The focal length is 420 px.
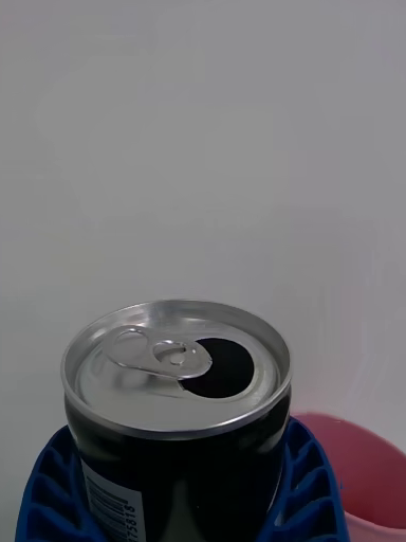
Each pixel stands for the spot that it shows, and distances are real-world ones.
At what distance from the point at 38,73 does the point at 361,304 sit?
38.0 cm

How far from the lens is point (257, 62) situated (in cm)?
29.2

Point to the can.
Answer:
(174, 445)

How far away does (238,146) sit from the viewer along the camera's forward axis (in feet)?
0.998

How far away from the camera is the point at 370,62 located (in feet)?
1.165

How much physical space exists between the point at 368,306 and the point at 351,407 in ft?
0.467

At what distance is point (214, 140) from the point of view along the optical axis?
0.291 metres

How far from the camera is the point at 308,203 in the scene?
363mm

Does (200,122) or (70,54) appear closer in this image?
(70,54)

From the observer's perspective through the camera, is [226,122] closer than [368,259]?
Yes

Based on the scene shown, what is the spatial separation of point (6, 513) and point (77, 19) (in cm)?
32.8

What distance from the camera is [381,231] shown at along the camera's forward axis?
1.432ft

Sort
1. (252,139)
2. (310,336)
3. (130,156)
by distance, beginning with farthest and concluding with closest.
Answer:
(310,336) → (252,139) → (130,156)

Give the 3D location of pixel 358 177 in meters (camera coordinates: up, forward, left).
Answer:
(0.086, 0.391, -0.143)

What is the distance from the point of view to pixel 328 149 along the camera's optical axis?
357 millimetres

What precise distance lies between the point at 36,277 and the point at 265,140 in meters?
0.192

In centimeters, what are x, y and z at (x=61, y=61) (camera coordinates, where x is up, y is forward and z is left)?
(11.2, 22.2, 7.5)

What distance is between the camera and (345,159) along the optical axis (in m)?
0.373
